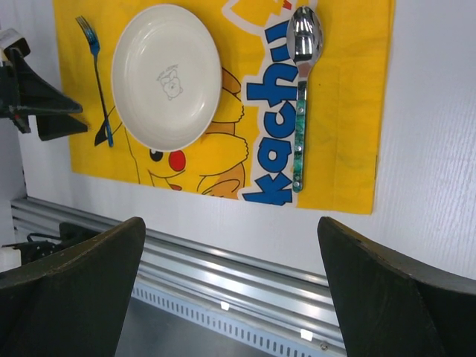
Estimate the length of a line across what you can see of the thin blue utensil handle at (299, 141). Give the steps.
Physical size ≈ 13.7 cm
Endpoints: (297, 192), (302, 80)
Apparent size = sqrt((302 - 297)^2 + (192 - 80)^2) = 112 px
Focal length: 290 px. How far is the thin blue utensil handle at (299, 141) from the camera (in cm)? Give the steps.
Depth = focal length * physical size / apparent size = 290 * 13.7 / 112 = 35.5 cm
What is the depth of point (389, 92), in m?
0.310
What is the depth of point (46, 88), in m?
0.442
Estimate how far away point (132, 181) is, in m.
0.516
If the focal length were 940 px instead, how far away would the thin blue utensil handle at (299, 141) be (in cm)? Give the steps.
Depth = focal length * physical size / apparent size = 940 * 13.7 / 112 = 115.0 cm
